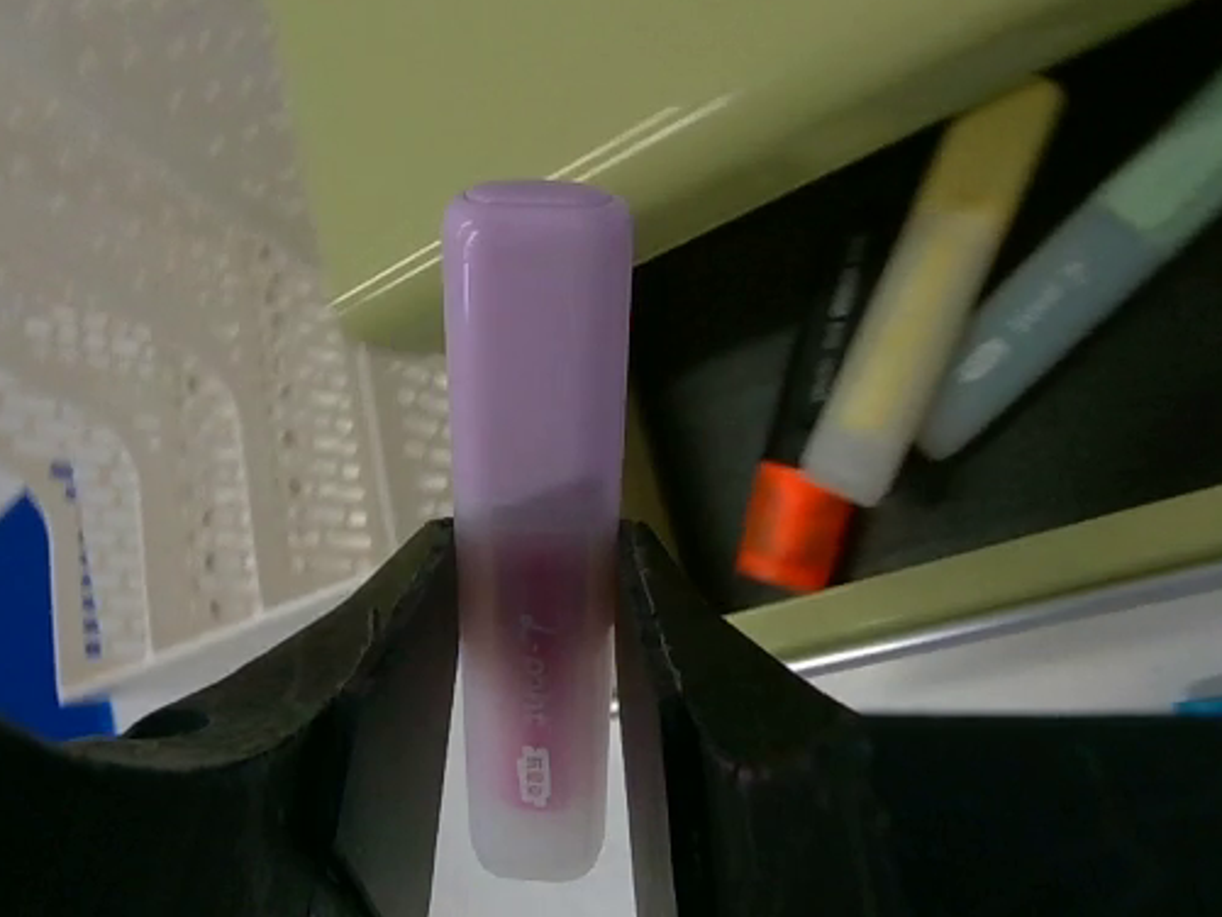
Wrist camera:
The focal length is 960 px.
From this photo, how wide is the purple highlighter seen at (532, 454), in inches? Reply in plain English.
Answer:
To grasp the purple highlighter seen at (532, 454), the gripper must open about 0.9 in.
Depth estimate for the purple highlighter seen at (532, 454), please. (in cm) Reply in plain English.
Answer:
The purple highlighter seen at (532, 454) lies at roughly 12.4 cm from the camera.
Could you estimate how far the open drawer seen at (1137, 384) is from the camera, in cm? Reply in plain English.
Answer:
The open drawer seen at (1137, 384) sits 24.6 cm from the camera.
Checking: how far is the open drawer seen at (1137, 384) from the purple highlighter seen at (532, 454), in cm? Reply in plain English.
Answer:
The Euclidean distance from the open drawer seen at (1137, 384) to the purple highlighter seen at (532, 454) measures 19.4 cm.
